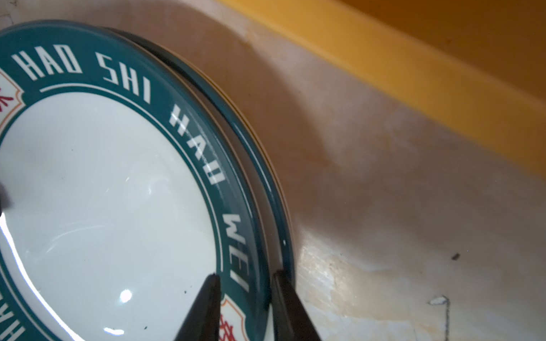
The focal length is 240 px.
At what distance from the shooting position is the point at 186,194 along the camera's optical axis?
0.363 feet

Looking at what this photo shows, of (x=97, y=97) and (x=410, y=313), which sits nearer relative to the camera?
(x=97, y=97)

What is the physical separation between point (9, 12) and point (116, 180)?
0.135 meters

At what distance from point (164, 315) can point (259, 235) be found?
82mm

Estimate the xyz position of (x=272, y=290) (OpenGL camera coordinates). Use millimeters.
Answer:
(-1, -41, -94)

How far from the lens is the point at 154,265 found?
0.126m

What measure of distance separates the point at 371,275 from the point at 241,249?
6.5 centimetres

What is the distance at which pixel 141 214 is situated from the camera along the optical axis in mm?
119

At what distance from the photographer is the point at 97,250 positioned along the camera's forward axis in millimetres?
133

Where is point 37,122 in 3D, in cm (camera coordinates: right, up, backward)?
(-12.3, 2.3, -11.1)

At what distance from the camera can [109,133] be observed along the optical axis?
4.30 inches

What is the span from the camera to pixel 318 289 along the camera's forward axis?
0.132 meters

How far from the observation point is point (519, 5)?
0.289 feet

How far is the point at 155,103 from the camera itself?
9.3 cm

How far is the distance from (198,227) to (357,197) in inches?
2.96

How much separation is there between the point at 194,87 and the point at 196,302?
0.229 feet

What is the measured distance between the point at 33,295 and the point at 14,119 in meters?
0.104

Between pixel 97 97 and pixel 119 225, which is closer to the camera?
pixel 97 97

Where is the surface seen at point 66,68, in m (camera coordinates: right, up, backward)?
(-0.093, 0.043, -0.095)

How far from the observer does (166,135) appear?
3.97 inches
